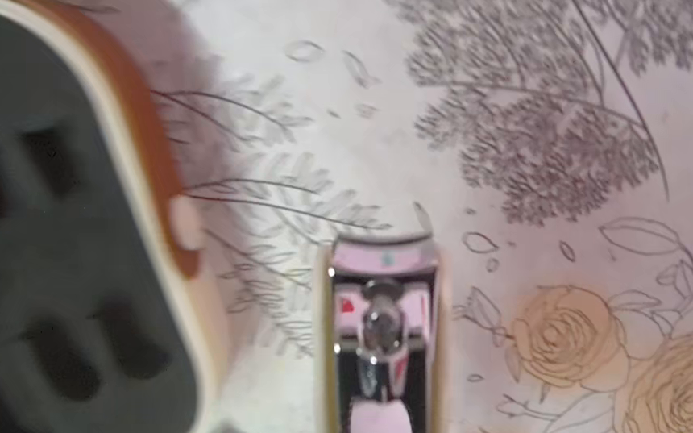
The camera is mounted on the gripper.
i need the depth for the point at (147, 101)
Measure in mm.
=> Around 123 millimeters
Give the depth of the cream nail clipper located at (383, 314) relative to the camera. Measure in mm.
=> Around 82 millimeters
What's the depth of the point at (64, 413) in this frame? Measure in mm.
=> Around 138 millimeters
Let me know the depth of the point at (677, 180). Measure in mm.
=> Around 127 millimeters
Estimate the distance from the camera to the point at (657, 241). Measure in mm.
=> Around 132 millimeters
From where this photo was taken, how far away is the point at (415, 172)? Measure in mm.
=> Around 129 millimeters
